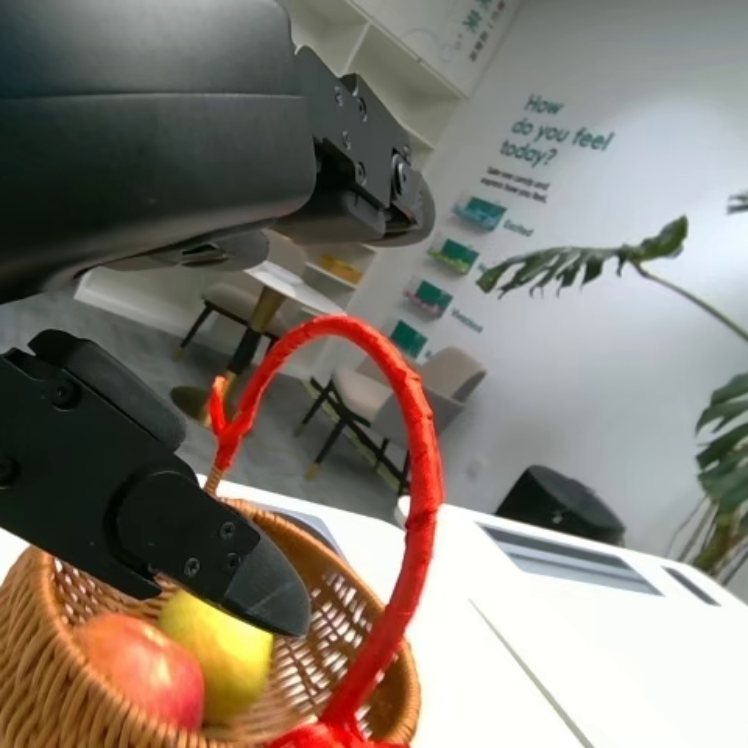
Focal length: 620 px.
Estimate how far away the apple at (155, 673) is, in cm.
23.9
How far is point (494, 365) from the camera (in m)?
3.140
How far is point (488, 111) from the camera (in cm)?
361.3
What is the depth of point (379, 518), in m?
2.836
